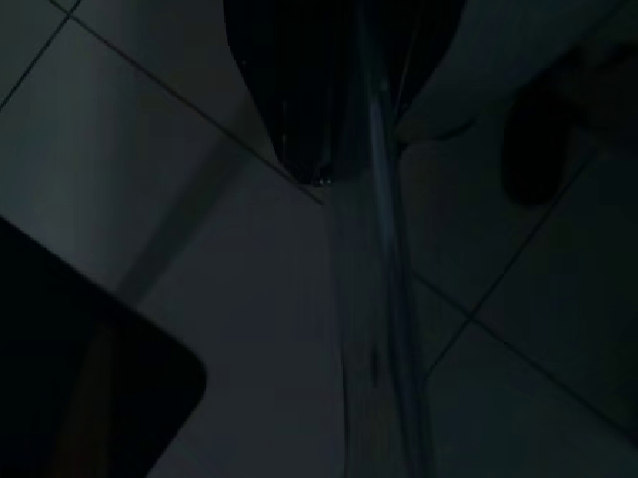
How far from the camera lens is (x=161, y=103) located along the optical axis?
0.67 metres

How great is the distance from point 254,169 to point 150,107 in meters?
0.15

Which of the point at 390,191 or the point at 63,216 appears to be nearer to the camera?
the point at 390,191

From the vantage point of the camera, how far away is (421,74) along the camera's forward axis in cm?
7.7

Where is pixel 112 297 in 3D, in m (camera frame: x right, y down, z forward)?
(-0.255, 0.072, 0.679)

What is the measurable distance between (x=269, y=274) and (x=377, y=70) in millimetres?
638

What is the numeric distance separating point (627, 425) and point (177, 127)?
680 mm

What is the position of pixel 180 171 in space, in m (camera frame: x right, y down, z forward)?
(-0.169, -0.082, 0.680)

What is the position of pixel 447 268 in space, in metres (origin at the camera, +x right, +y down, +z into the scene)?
(0.156, 0.037, 0.709)

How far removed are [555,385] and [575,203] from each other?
0.756ft

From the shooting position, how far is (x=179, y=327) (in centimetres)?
69.6

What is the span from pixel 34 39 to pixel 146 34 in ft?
0.45

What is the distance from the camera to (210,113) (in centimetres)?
67.9

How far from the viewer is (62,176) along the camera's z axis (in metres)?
0.67

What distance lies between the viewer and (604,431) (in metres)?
0.75

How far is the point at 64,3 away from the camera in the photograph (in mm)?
658

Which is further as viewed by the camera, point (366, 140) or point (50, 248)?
point (50, 248)

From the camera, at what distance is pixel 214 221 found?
68.7 centimetres

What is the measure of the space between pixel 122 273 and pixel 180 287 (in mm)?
74

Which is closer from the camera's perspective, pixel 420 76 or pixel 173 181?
pixel 420 76

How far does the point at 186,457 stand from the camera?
0.71 m
